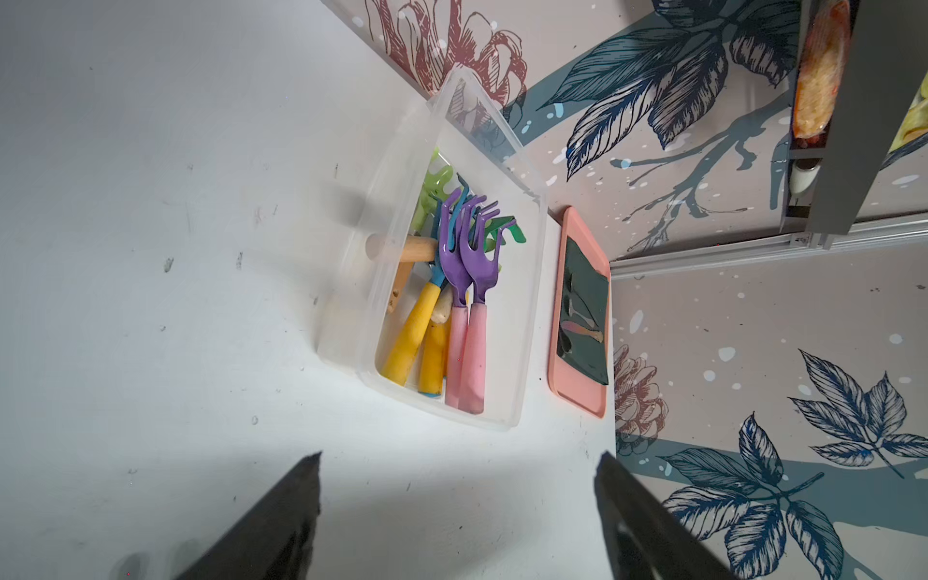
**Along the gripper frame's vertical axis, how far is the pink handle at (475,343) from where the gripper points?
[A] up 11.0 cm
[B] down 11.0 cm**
[B] down 11.0 cm

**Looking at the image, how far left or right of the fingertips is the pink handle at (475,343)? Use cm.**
right 1.7 cm

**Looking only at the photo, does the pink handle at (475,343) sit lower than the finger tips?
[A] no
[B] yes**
[A] no

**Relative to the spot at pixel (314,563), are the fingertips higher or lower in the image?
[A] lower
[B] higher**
[B] higher

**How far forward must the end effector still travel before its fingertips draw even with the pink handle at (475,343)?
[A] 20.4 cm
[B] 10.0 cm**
[A] 20.4 cm

